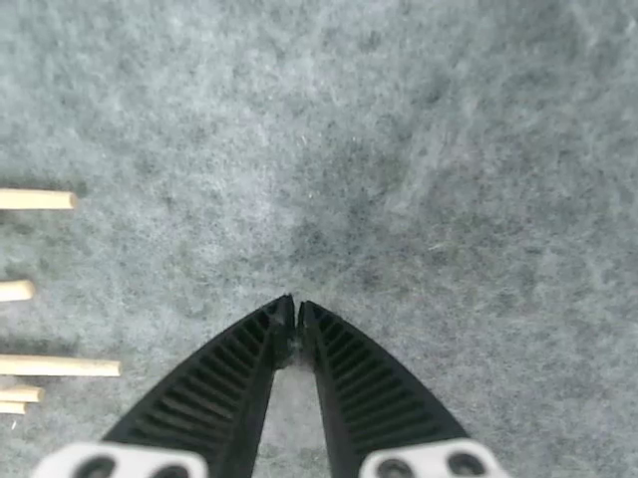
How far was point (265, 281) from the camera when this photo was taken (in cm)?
13.2

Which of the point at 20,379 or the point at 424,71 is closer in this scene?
the point at 424,71

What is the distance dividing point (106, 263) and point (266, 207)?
0.164 ft

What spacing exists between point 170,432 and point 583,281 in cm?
11.6

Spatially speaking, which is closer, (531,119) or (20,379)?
(531,119)

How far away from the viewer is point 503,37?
0.11 metres

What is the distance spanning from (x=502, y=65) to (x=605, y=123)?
32 millimetres

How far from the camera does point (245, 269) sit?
0.13 metres

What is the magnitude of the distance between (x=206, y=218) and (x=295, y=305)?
0.119 feet

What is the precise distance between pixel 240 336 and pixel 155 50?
76mm

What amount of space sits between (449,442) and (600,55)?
102mm

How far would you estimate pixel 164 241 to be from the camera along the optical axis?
13.0 cm

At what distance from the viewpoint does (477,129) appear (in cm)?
12.0

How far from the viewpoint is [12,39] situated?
116mm

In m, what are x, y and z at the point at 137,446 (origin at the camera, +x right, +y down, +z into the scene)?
(-0.033, 0.035, 0.077)

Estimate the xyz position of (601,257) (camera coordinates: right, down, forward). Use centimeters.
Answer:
(7.7, 0.5, 12.9)

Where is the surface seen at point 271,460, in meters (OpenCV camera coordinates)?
(-0.019, 0.073, 0.150)

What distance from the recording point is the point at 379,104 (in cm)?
11.9

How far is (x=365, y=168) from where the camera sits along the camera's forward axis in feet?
0.41

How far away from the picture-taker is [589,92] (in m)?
0.12

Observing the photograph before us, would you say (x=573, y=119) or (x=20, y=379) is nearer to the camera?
(x=573, y=119)
